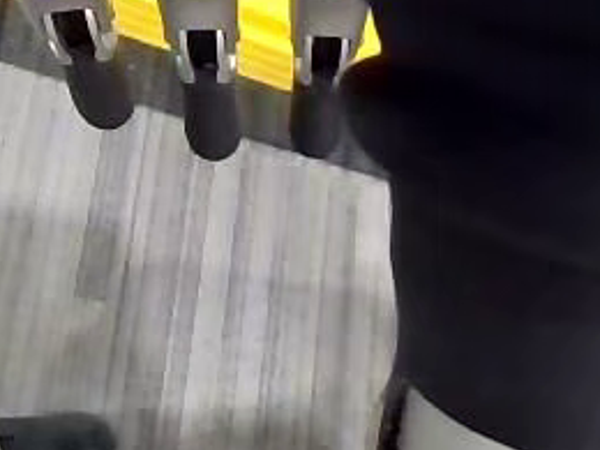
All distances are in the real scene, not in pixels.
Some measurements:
**What distance is there between the spot at pixel (130, 296) and the spot at pixel (63, 245)? Round it. Say it as you would aloud.**
Seven centimetres

**How far is the spot at pixel (183, 441) from me, looking through this camera? Round it. Say it as you would aloud.**
Sixty-one centimetres

**distance the spot at pixel (183, 441) and the spot at pixel (492, 358)
Round it. Say it as you would aloud.**
Fifty-eight centimetres

